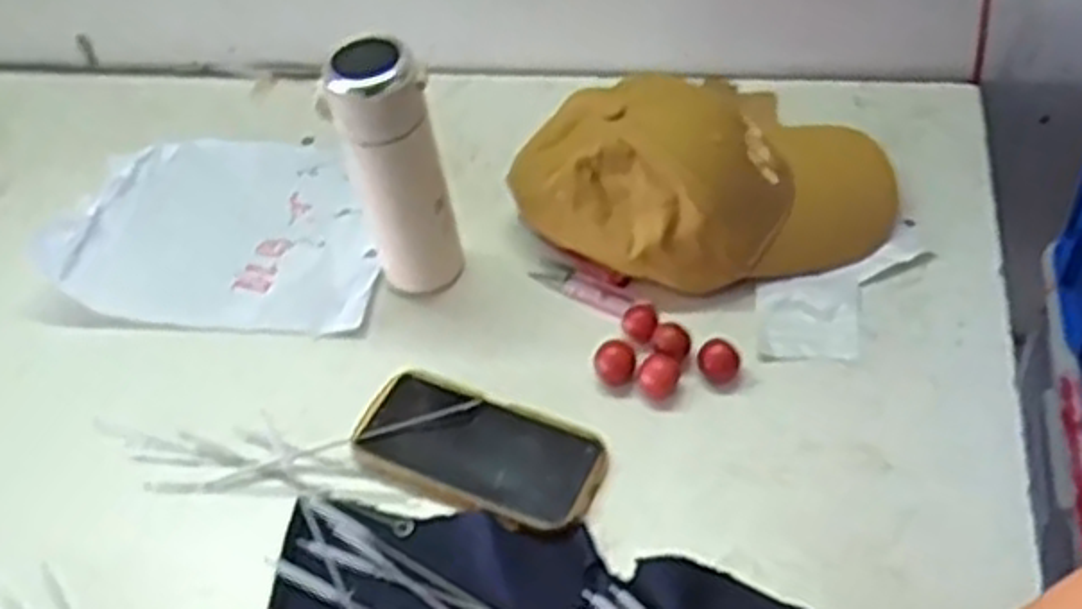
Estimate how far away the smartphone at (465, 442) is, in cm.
75.7
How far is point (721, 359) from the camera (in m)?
0.773
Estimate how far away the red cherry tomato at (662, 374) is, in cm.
77.9
